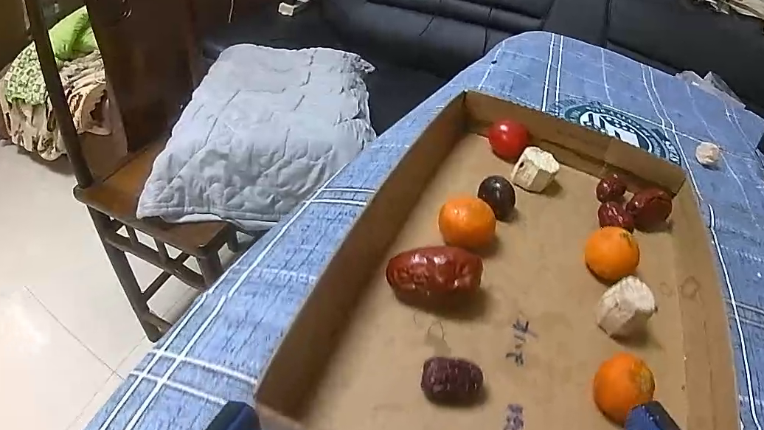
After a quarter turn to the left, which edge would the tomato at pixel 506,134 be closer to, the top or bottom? top
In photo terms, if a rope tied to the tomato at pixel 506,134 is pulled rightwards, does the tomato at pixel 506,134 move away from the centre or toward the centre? away from the centre
